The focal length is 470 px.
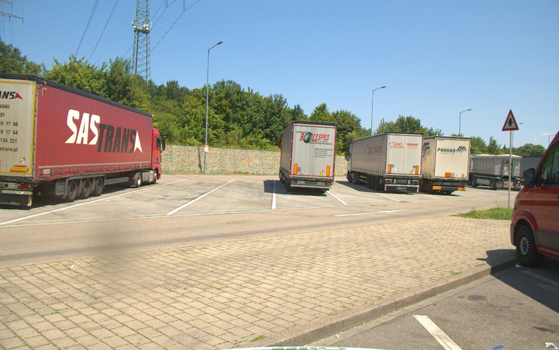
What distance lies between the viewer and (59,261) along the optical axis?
7271mm

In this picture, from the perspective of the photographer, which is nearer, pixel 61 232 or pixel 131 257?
pixel 131 257

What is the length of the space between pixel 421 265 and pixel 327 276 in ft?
5.83

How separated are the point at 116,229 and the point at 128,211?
4481mm

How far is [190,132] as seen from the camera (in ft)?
165

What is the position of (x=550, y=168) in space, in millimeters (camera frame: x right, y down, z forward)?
(4350, -59, 7689)

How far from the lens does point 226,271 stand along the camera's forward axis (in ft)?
21.3

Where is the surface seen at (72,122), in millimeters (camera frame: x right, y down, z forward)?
(-7701, -1714, 17111)

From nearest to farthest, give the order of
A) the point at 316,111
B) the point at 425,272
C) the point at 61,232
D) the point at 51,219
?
the point at 425,272, the point at 61,232, the point at 51,219, the point at 316,111

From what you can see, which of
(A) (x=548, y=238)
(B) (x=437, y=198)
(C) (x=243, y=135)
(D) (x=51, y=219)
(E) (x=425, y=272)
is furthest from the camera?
(C) (x=243, y=135)

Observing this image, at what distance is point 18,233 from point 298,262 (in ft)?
23.0

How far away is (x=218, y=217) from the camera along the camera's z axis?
1488cm

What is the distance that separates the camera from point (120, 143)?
22528 mm

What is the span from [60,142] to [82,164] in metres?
1.89

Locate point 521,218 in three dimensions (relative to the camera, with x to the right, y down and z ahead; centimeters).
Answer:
(427, 79, 844)

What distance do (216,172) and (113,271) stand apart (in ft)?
142

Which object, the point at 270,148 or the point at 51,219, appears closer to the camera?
the point at 51,219

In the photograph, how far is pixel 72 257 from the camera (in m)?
7.65

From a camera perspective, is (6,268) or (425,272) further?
(425,272)

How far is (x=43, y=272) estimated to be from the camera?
6.08m

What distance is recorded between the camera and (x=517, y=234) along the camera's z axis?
27.9ft

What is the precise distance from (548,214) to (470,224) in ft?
18.1

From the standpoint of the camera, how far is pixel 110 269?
638 centimetres
